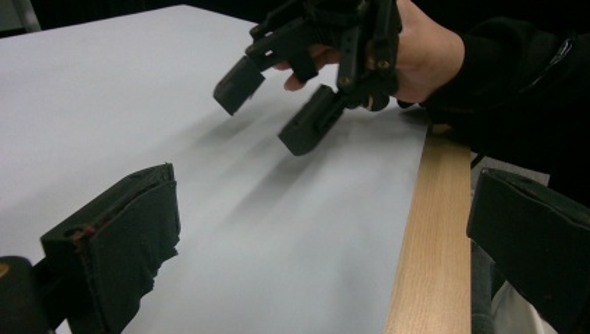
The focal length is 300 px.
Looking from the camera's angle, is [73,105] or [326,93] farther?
[73,105]

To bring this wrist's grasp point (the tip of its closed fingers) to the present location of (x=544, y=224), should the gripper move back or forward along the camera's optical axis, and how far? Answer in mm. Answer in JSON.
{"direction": "back", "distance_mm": 46}

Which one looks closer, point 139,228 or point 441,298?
point 139,228

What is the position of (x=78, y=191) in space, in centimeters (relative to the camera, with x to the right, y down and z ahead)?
(-14.2, 1.6, 19.6)

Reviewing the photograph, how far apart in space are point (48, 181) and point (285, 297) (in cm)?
17.5

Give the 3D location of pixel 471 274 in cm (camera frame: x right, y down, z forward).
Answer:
(12.2, 7.4, 20.8)

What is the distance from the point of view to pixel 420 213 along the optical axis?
24.2 cm

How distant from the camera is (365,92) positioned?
0.626ft

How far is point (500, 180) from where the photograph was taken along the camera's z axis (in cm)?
7.9

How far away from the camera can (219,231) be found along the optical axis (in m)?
0.185

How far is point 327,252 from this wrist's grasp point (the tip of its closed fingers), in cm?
8.3

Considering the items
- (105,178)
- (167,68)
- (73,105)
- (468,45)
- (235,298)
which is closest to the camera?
(235,298)

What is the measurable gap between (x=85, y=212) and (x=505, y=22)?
1.025 feet

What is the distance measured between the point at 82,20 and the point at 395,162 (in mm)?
2423

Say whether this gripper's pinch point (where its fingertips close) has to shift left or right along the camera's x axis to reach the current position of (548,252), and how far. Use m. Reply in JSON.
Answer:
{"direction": "right", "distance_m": 0.047}

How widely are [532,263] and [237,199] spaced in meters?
0.167

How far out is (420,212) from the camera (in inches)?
9.57

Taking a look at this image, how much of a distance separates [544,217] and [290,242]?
0.137m

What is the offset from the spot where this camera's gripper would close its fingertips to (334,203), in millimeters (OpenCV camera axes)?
(19, 19, 103)

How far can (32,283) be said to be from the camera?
0.170 feet

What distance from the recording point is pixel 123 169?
8.54 inches

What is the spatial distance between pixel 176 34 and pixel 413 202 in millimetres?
412

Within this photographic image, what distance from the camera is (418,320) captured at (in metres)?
0.175

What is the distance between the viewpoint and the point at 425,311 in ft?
0.590

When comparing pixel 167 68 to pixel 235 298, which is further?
pixel 167 68

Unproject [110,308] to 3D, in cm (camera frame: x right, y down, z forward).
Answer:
(-3.8, 2.9, 6.2)

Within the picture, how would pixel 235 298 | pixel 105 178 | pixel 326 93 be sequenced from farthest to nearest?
pixel 105 178, pixel 326 93, pixel 235 298
